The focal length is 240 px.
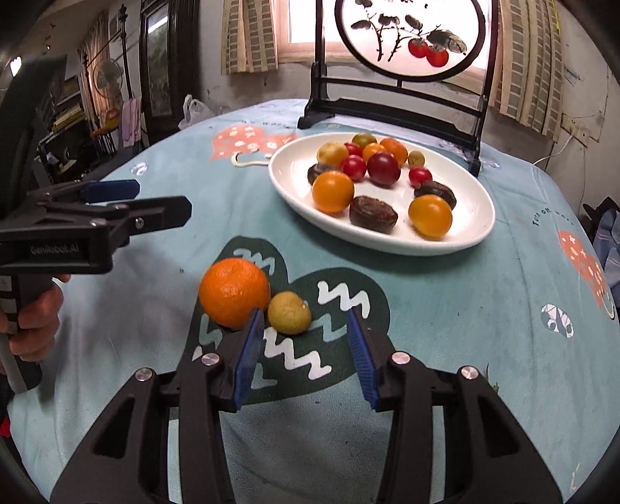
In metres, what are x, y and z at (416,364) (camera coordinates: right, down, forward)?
(0.039, 0.039, 0.071)

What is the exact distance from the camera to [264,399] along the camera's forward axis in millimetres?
117

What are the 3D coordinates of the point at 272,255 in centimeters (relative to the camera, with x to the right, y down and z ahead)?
(-2.8, 0.2, 19.2)

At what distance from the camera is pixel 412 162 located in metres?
0.291

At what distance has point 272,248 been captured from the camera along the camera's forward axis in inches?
7.80

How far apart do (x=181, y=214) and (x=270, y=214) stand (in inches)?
4.46

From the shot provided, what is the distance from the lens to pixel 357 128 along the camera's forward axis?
1.421ft

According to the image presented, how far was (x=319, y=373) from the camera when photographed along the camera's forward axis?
0.129 metres

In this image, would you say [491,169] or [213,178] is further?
[491,169]

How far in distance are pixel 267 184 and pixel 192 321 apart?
0.586 ft

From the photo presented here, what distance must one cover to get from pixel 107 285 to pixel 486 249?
37.6 centimetres

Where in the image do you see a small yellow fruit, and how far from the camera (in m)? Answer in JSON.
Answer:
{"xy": [289, 312], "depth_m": 0.138}

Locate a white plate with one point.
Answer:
(477,229)

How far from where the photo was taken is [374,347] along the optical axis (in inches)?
3.40

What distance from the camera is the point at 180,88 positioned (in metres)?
1.076

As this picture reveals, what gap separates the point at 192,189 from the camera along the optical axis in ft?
0.878

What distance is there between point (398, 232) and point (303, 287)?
98 millimetres

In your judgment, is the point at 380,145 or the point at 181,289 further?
the point at 380,145

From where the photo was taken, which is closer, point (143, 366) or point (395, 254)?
point (143, 366)
